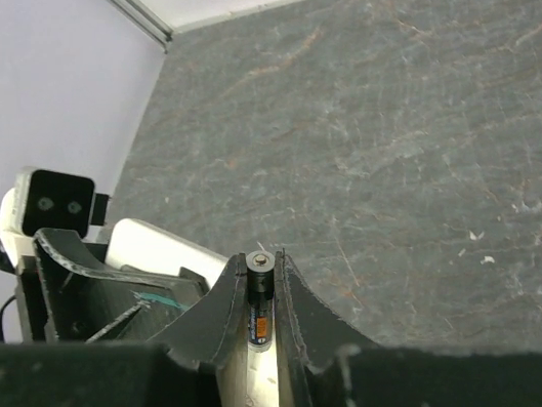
How far does the camera sit from the spot at pixel 344,112?
A) 0.534 m B) 0.933 m
A) 0.534 m
Does the spot at pixel 471,110 appear closer to the camera than the spot at pixel 515,251 in this picture?
A) Yes B) No
B) No
Where along the depth axis is the spot at pixel 420,121, counting from the camera?
A) 0.471 m B) 3.436 m C) 0.914 m D) 1.772 m
A) 0.471 m
Depth reading at the spot at pixel 317,96?
A) 0.365 m B) 0.569 m C) 0.888 m D) 0.234 m
B) 0.569 m
What's the camera depth reading for the spot at pixel 290,252?
A) 0.968 m B) 0.504 m
B) 0.504 m
What is the depth value of the spot at pixel 302,298?
A) 0.102 m B) 0.058 m C) 0.033 m
A) 0.102 m
